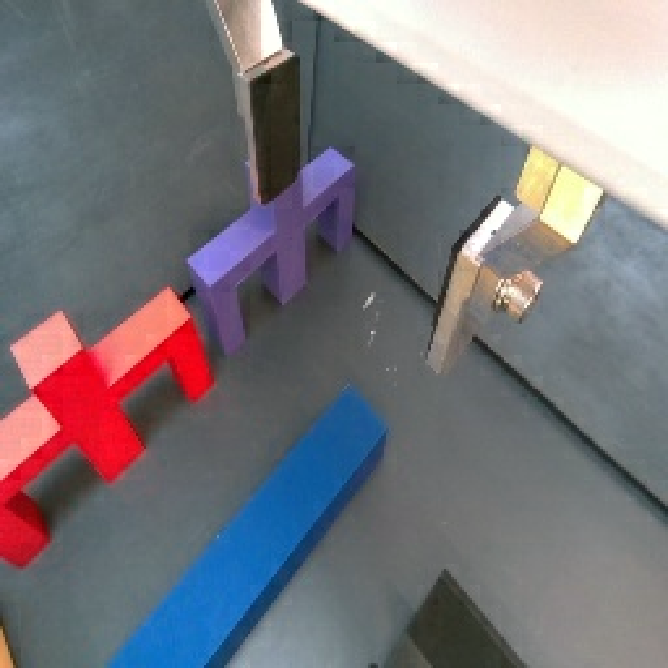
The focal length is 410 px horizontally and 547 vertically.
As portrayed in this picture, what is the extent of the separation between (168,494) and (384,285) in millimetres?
226

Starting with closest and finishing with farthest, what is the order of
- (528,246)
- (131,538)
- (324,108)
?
(528,246), (131,538), (324,108)

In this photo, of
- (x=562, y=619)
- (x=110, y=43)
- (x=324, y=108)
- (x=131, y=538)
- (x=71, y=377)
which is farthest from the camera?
(x=324, y=108)

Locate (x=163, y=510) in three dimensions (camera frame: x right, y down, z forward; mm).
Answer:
(-115, 92, 287)

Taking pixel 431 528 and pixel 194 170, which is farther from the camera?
pixel 194 170

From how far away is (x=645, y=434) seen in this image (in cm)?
28.7

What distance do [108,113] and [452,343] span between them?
0.326 metres

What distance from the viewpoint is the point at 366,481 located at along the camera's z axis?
29.7 cm

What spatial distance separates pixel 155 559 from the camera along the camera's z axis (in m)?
0.271

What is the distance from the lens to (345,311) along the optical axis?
36.9 cm

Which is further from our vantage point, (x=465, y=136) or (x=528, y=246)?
(x=465, y=136)

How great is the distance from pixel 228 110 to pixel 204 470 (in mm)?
251

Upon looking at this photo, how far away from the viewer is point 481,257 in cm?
10.9

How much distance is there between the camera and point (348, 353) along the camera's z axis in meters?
0.348

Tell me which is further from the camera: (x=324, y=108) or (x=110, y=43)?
(x=324, y=108)

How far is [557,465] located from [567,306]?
9.1cm

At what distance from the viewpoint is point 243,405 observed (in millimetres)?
326

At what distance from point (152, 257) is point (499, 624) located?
0.338 m

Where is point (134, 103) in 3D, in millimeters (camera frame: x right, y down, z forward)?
(-161, -148, 341)

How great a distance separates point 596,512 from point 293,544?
21.5cm

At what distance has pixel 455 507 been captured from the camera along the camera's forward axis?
0.945 feet

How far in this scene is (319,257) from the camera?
0.400 m

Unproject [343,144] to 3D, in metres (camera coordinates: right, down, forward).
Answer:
(0.018, -0.154, 0.435)
